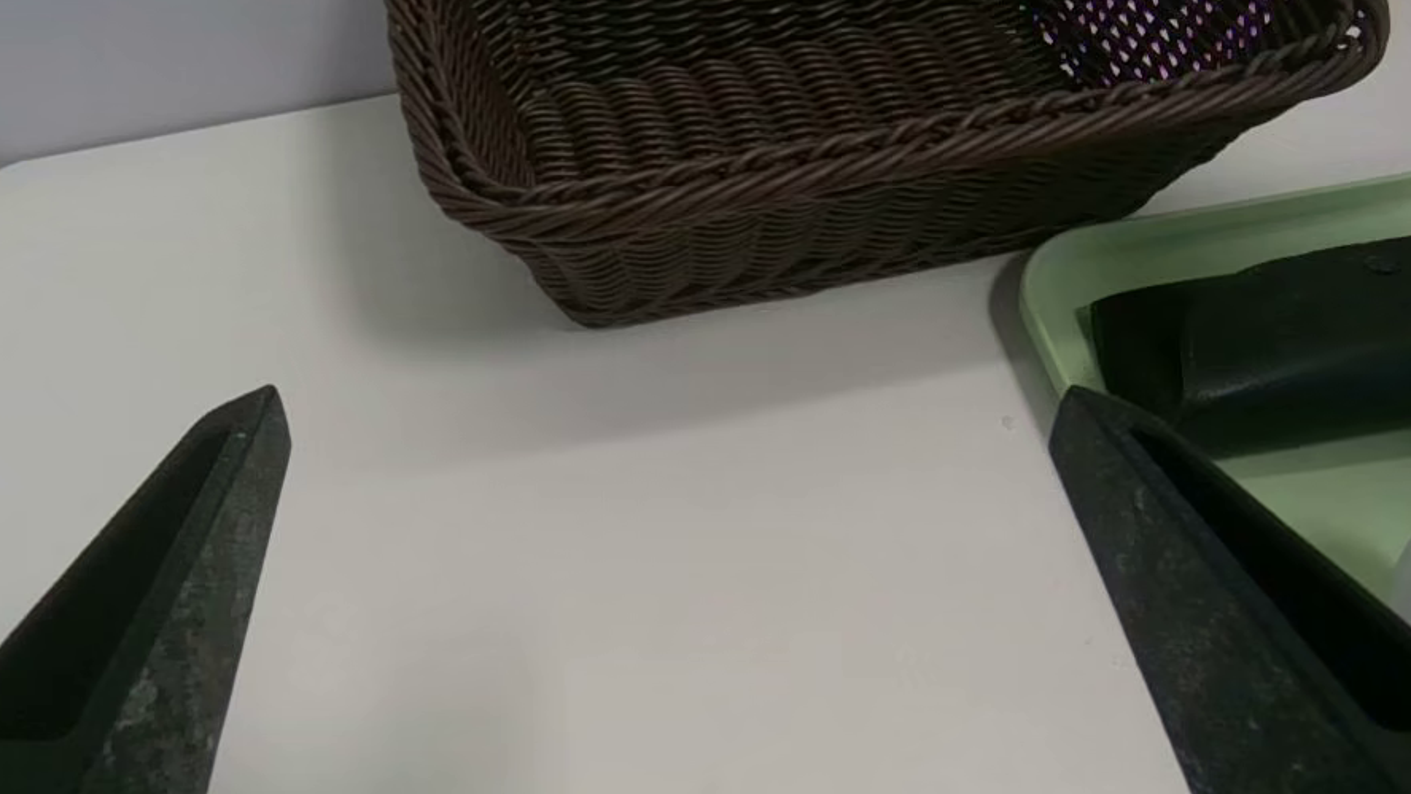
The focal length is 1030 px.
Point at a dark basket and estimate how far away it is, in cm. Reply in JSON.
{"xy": [773, 89], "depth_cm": 44.0}
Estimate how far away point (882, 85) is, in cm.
43.0
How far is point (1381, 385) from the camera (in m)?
0.315
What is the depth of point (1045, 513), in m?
0.335
